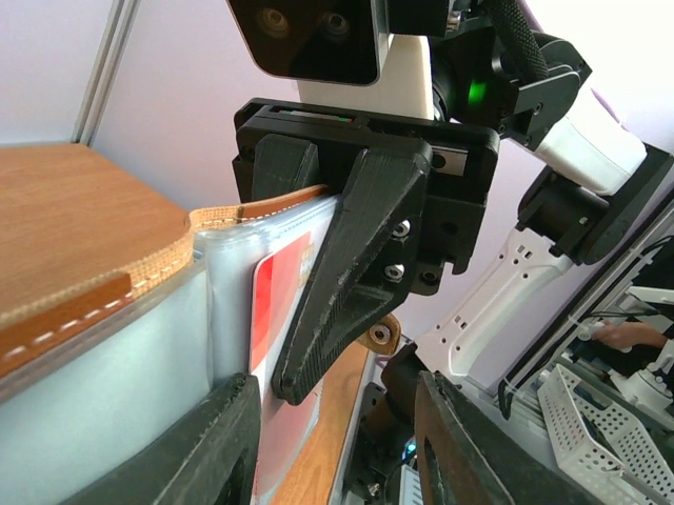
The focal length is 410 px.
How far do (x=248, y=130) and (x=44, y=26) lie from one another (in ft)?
2.42

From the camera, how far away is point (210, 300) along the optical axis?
0.267 ft

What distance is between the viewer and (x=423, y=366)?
0.50 meters

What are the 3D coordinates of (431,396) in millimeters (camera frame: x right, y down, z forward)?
(21, 31, 87)

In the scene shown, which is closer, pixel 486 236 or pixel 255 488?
pixel 255 488

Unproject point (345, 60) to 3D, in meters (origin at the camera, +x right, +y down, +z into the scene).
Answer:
(0.004, -0.055, 0.118)

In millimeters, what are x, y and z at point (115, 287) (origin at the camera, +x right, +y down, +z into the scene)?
(-34, 6, 63)

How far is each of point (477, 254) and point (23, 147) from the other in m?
0.82

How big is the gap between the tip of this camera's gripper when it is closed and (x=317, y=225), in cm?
4.5

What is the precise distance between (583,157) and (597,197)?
94mm

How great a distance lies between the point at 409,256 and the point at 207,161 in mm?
740

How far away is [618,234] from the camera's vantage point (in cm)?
41.0

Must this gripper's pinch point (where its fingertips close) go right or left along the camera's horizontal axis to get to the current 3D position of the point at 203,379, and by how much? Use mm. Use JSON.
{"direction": "left", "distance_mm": 27}

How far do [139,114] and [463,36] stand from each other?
2.546 ft

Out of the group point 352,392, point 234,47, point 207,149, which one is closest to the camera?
point 352,392

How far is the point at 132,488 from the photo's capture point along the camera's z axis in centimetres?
5.3

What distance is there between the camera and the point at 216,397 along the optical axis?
7.9 centimetres

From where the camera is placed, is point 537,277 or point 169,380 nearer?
point 169,380

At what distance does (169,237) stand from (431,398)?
0.70 m

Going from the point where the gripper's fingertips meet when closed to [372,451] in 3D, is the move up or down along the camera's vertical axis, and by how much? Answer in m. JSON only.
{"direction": "down", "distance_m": 0.224}

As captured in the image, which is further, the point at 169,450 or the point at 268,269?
the point at 268,269

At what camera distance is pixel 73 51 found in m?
0.73

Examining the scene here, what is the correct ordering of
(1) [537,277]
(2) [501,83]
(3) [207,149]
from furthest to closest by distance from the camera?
(3) [207,149] > (1) [537,277] > (2) [501,83]

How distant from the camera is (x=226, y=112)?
78.1 centimetres

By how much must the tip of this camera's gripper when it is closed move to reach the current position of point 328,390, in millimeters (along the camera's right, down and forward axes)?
(-9, 171, 500)

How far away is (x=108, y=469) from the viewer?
6.2cm

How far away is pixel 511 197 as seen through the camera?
724mm
